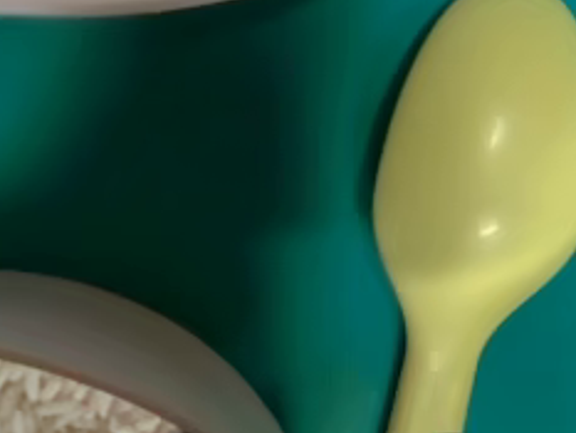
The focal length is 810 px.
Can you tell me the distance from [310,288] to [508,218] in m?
0.034

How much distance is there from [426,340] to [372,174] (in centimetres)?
2.8

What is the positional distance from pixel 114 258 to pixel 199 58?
1.37 inches

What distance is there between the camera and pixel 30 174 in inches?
4.95

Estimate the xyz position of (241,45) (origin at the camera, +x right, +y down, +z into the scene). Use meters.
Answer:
(-0.007, -0.026, 0.121)

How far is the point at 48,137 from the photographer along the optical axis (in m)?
0.124

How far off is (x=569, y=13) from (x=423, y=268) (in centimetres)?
4.4

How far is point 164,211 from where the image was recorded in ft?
0.420

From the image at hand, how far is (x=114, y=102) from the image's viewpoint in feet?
0.403

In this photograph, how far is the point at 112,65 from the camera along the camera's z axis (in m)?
0.121

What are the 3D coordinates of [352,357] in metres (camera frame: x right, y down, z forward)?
(0.011, 0.024, 0.136)

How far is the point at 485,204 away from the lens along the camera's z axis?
11.7cm

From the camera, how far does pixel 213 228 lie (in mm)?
129

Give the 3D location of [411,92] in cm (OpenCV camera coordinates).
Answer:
(1.8, -1.8, 11.7)

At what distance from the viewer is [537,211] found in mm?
119

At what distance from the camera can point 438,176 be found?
0.116m

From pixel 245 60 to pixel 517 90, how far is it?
1.59 inches

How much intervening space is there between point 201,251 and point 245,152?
18 millimetres
